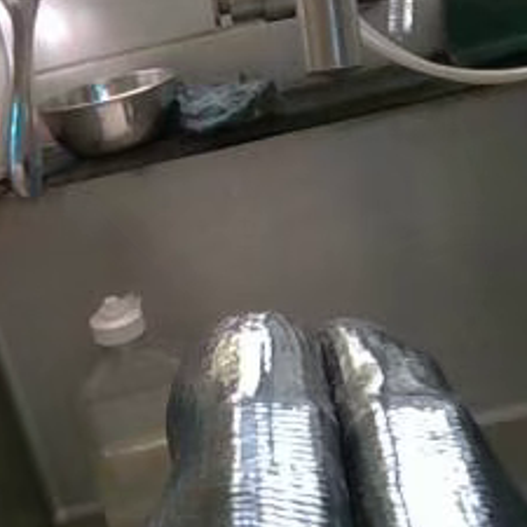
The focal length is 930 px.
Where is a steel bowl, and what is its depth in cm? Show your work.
Location: (108, 115)
Edge pixels: (51, 132), (175, 98)
Apparent size = sqrt((175 - 51)**2 + (132 - 98)**2) = 129 px
Actual size ~ 7.5 cm
Distance = focal length * actual size / apparent size = 930 * 7.5 / 129 = 54.1 cm
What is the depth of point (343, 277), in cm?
58.4
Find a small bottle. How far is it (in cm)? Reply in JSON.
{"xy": [125, 397], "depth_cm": 51.7}
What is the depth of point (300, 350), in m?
0.087
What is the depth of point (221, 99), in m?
0.538
